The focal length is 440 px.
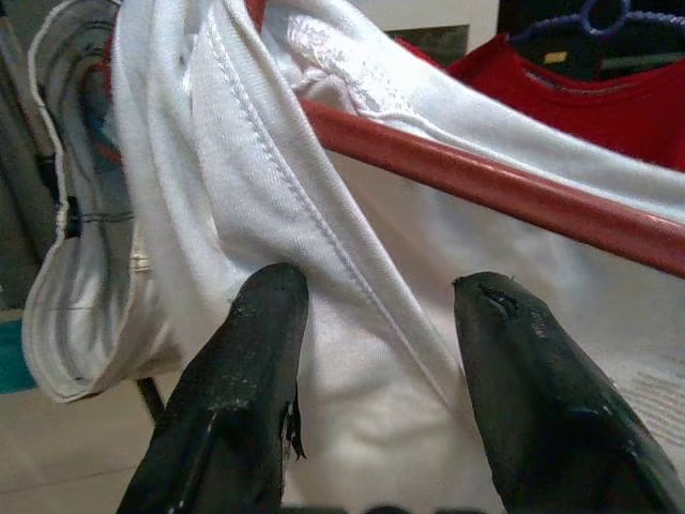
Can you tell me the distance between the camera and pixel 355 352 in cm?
10.7

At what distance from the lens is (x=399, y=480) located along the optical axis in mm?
109

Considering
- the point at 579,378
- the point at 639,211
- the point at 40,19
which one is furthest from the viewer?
the point at 40,19

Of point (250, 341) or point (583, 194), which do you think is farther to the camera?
point (583, 194)

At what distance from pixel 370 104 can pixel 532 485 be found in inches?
3.52

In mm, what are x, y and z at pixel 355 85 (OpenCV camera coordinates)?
(2, -44, 112)

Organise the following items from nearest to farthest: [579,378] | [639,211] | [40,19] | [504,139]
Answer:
[579,378], [639,211], [504,139], [40,19]

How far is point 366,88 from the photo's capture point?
0.369ft

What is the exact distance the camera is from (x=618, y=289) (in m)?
0.100

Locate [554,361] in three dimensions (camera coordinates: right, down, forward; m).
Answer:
(0.031, 0.016, 0.065)

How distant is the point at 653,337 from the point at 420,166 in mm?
67

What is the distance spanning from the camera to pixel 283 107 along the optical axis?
10.0 cm

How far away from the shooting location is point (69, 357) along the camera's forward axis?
44.5cm

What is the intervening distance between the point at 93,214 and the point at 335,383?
47.3 centimetres

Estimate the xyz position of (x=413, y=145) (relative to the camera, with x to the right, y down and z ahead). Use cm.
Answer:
(1.5, -2.5, 9.7)

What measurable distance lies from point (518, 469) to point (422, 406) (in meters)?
0.042

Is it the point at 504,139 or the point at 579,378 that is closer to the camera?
the point at 579,378

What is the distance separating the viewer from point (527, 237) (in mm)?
104

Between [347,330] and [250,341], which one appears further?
[347,330]

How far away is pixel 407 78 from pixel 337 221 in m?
0.050

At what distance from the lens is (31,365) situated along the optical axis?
0.418 metres

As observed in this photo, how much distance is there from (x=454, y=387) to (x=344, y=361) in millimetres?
27

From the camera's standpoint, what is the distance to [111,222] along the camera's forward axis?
0.534 metres
